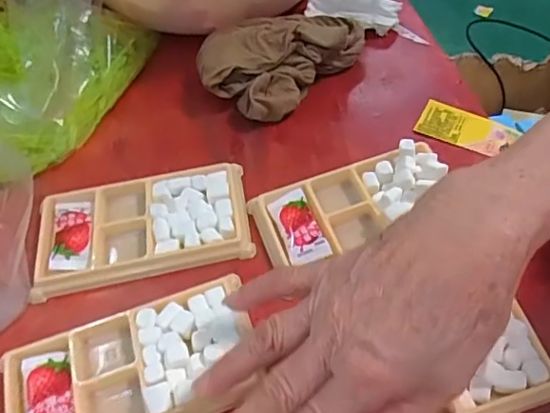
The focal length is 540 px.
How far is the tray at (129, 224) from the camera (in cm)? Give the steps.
Opposite edges: (36, 250), (247, 212)
Physical size ≈ 14.2 cm
Size in the image = √((247 - 36)² + (250 - 212)²) = 214 px
Distance from the camera = focal length × physical size / size in the image = 540 × 14.2 / 214 = 35.8 cm
